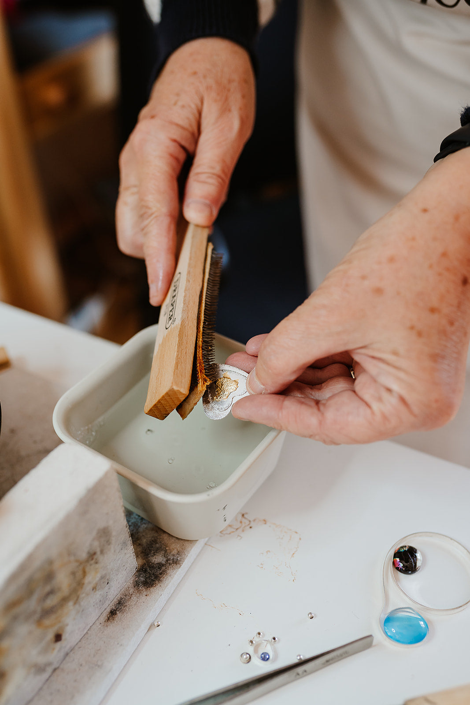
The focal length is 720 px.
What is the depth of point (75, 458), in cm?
35.1
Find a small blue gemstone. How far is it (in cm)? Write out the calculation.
Location: (405, 626)
Endpoints: (383, 620), (427, 632)
Size in the image = sqrt((427 - 383)**2 + (632 - 620)**2) = 46 px
Physical size ~ 2.4 cm
Distance from the camera = focal length * physical size / size in the image = 720 * 2.4 / 46 = 37.6 cm
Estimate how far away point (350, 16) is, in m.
0.55
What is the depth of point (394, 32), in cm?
51.9
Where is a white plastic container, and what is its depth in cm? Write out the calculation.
Location: (167, 448)
Endpoints: (78, 383), (247, 499)
Size in the image = sqrt((247 - 78)**2 + (499 - 383)**2) = 205 px
Physical size ~ 12.2 cm
Distance from the camera = focal length * physical size / size in the image = 720 * 12.2 / 205 = 42.8 cm
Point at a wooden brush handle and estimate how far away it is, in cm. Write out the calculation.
Location: (178, 328)
Endpoints: (160, 418), (198, 226)
Size in the image = sqrt((198 - 160)**2 + (418 - 226)**2) = 196 px
Physical size ~ 11.4 cm
Distance from the camera = focal length * physical size / size in the image = 720 * 11.4 / 196 = 41.9 cm
